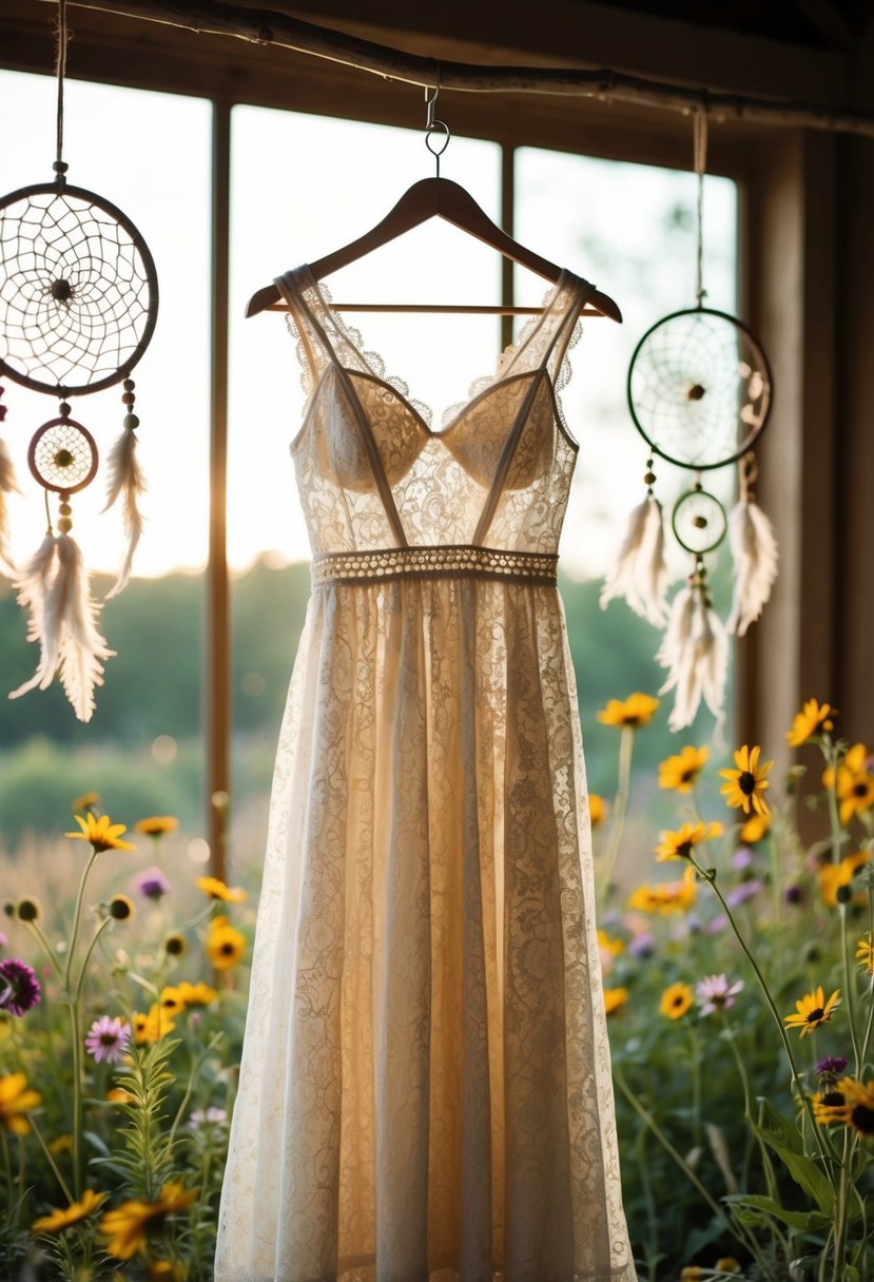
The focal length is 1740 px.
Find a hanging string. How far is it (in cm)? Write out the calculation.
Pixel: (700, 197)
Endpoints: (700, 306), (702, 102)
Size in the image = √((702 − 700)² + (306 − 102)²) = 204 px
Physical size ≈ 25.5 cm
Depth = focal length × physical size ÷ size in the image = 1740 × 25.5 ÷ 204 = 217.5 cm
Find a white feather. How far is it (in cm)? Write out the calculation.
Pixel: (131, 492)
Endpoints: (117, 595), (125, 428)
Size in the image = √((125 − 117)² + (595 − 428)²) = 167 px
Physical size ≈ 17.9 cm
Depth = focal length × physical size ÷ size in the image = 1740 × 17.9 ÷ 167 = 186.5 cm
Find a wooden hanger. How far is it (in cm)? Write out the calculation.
Pixel: (413, 217)
Endpoints: (251, 296), (605, 294)
Size in the image = √((605 − 251)² + (296 − 294)²) = 354 px
Physical size ≈ 38.7 cm
Depth = focal length × physical size ÷ size in the image = 1740 × 38.7 ÷ 354 = 190.2 cm
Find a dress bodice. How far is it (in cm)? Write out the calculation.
Pixel: (421, 463)
Endpoints: (300, 429), (575, 450)
Size in the image = √((575 − 300)² + (450 − 429)²) = 276 px
Physical size ≈ 29.3 cm
Depth = focal length × physical size ÷ size in the image = 1740 × 29.3 ÷ 276 = 184.7 cm
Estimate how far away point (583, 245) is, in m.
2.64
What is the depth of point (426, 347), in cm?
250.6
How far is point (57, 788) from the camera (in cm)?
236.3
